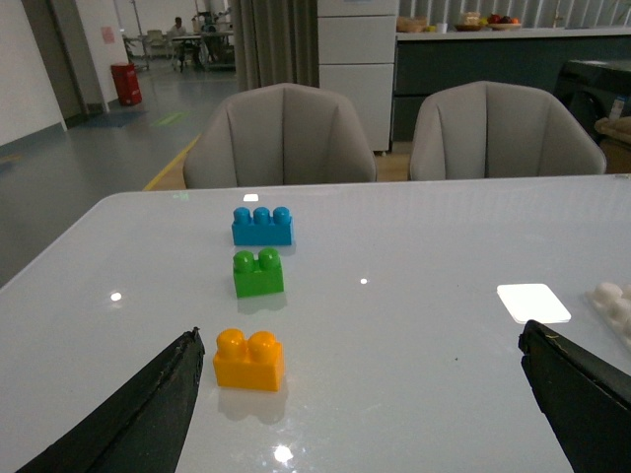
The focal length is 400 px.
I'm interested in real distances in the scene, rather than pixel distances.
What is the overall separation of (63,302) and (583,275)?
730mm

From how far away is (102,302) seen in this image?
21.27 inches

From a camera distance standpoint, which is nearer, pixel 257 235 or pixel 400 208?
pixel 257 235

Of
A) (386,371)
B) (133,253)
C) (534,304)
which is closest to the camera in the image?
(386,371)

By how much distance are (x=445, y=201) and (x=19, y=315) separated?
2.429 ft

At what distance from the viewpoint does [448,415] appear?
1.212ft

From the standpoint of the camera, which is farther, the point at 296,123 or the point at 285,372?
the point at 296,123

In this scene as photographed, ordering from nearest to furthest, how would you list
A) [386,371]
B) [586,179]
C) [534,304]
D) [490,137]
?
[386,371], [534,304], [586,179], [490,137]

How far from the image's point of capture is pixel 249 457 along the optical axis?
1.111 ft

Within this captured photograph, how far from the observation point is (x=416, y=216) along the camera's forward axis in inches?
29.36

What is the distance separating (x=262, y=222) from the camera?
62.3 cm

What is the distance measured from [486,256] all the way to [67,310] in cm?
60.9

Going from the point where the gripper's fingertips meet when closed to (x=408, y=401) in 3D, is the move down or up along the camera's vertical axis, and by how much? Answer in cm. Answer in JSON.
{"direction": "down", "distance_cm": 13.4}

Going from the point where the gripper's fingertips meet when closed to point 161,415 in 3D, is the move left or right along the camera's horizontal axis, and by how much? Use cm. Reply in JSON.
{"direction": "left", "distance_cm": 4.0}

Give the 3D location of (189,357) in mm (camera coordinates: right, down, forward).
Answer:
(-29, 27, 91)

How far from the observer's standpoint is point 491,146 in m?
1.052

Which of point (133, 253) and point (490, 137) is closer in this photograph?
point (133, 253)

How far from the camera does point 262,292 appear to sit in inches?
20.93

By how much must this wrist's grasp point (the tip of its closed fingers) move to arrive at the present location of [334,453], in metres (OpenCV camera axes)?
(0.008, 0.162, 0.239)

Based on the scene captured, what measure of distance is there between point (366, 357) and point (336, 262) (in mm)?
196

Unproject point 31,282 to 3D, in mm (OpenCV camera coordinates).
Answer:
(-429, 60, 587)

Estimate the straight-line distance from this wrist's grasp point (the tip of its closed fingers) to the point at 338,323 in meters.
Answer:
0.390

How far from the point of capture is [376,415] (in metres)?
0.372

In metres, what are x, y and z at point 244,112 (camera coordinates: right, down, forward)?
(-0.187, -0.338, 1.023)

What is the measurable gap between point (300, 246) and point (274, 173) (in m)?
0.475

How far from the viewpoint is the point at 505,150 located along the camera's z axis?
3.420 ft

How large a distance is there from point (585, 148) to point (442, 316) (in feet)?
2.529
